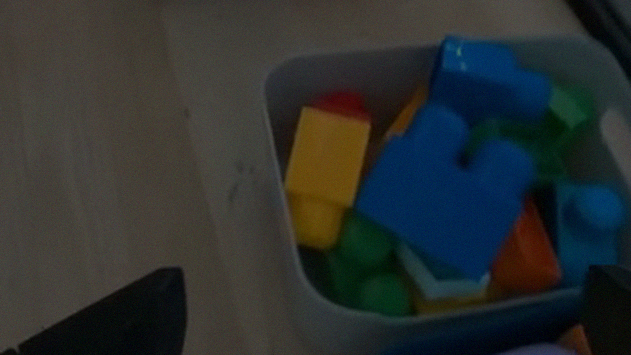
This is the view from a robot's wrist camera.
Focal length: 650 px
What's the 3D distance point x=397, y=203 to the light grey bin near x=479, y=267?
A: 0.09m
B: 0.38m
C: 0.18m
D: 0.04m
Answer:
D
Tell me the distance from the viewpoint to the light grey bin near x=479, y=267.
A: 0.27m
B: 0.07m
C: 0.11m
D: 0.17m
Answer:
A
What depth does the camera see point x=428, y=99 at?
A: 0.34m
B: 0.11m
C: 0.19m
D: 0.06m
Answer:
A
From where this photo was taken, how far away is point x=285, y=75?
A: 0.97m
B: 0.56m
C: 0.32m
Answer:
C
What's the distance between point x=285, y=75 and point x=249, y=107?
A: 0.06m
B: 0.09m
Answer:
B
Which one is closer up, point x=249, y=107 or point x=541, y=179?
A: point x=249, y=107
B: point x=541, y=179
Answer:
B
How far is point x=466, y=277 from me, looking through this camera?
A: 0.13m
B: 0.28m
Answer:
B
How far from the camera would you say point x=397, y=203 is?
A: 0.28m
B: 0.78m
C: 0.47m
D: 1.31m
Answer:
A
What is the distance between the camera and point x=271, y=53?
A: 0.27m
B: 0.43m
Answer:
B
